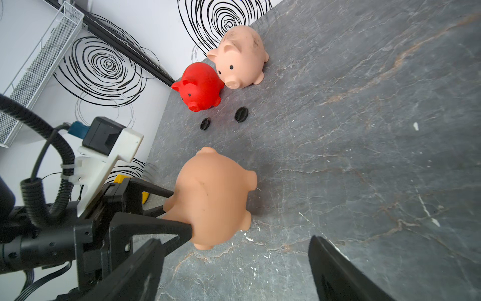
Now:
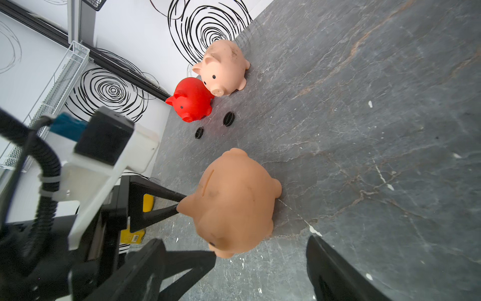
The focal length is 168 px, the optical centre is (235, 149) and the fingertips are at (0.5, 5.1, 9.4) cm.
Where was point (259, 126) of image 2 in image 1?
[277, 129]
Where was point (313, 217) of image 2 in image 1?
[339, 239]
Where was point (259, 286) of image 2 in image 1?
[273, 300]
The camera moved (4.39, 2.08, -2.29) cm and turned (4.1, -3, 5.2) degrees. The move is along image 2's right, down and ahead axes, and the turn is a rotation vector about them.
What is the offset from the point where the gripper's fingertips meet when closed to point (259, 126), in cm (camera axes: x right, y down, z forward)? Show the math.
Same point in image 1: (277, 129)
Lens distortion: small
Without the rotation = (277, 129) rotated by (-4.1, 3, -5.2) degrees = (285, 137)
Disparity in x = 285 - 259 = 26 px
Pixels from centre = 285 - 235 = 50 px
Depth = (focal length * move right - pixels from centre * move ahead) / disparity = (168 * 4.39 - 50 * (-2.29)) / 26 = (737.52 - (-114.5)) / 26 = 852.02 / 26 = 32.8 cm
Right of the camera: about 4.6 cm
Down from the camera: about -4.2 cm
From the fingertips = (right, down, depth) - fingertips = (4.6, -4.2, 32.8) - (0.5, 5.1, 9.4) = (4.1, -9.3, 23.4) cm
Between the fingers? no
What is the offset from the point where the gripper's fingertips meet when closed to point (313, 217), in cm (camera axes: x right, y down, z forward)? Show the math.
Same point in image 1: (339, 239)
Lens distortion: small
Without the rotation = (339, 239) rotated by (-4.1, 3, -5.2) degrees = (365, 248)
Disparity in x = 365 - 313 = 52 px
Pixels from centre = 365 - 235 = 130 px
Depth = (focal length * move right - pixels from centre * move ahead) / disparity = (168 * 4.39 - 130 * (-2.29)) / 52 = (737.52 - (-297.7)) / 52 = 1035.22 / 52 = 19.9 cm
Right of the camera: about 9.2 cm
Down from the camera: about 7.5 cm
From the fingertips = (right, down, depth) - fingertips = (9.2, 7.5, 19.9) - (0.5, 5.1, 9.4) = (8.7, 2.4, 10.5) cm
Between the fingers? no
